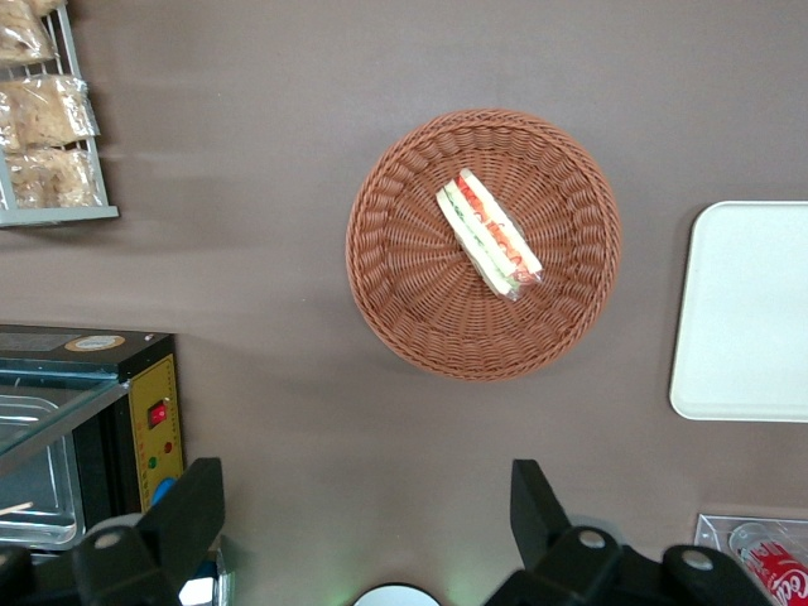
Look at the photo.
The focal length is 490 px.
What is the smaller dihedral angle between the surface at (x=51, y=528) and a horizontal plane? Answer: Approx. 21°
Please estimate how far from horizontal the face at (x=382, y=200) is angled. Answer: Approx. 57°
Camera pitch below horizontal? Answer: Approx. 76°
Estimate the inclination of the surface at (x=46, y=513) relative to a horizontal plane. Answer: Approx. 5°
